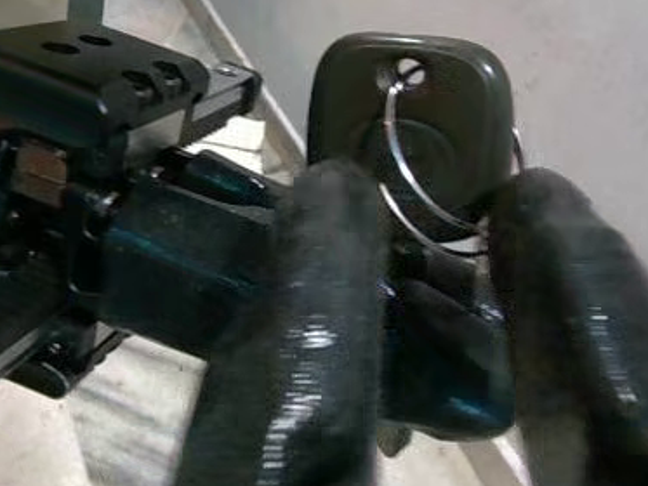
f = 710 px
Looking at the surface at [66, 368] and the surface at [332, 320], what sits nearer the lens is the surface at [332, 320].
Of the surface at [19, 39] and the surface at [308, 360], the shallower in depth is the surface at [308, 360].
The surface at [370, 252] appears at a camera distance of 7.8 centimetres.
